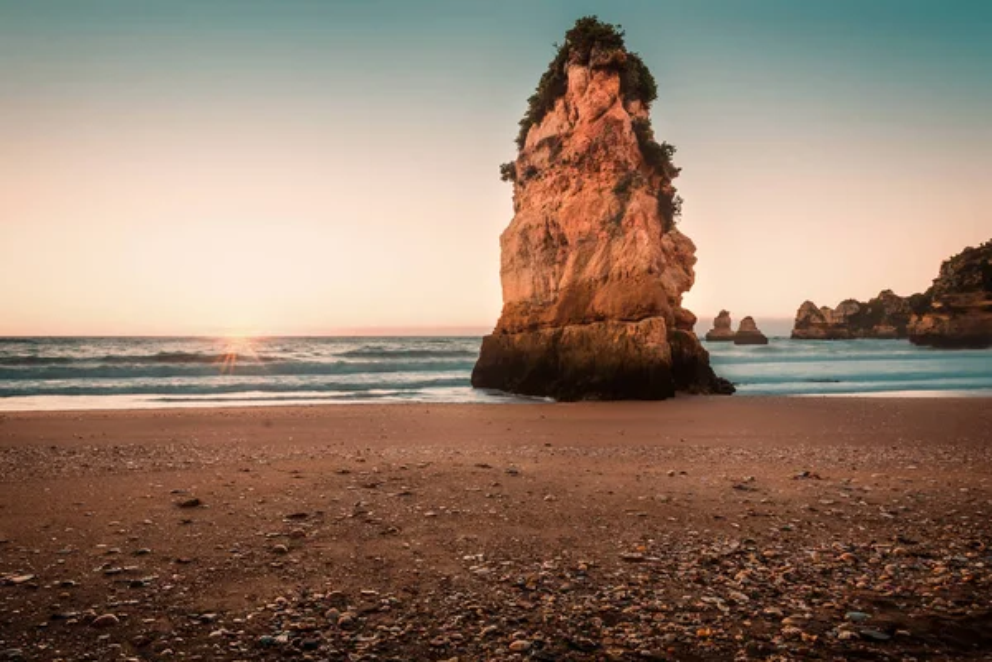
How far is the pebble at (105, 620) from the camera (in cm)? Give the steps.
Opposite edges: (92, 622), (118, 619)
True size ~ 19.0 cm
Size in pixels = sqrt((118 - 92)**2 + (622 - 619)**2) = 26 px
Focal length ~ 630 px
Depth = focal length * true size / size in pixels = 630 * 19.0 / 26 = 460.4 cm
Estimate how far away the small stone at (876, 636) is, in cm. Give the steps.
Opposite edges: (859, 633), (891, 637)
True size ~ 21.8 cm
Size in pixels = sqrt((891 - 859)**2 + (637 - 633)**2) = 32 px
Depth = focal length * true size / size in pixels = 630 * 21.8 / 32 = 429.2 cm
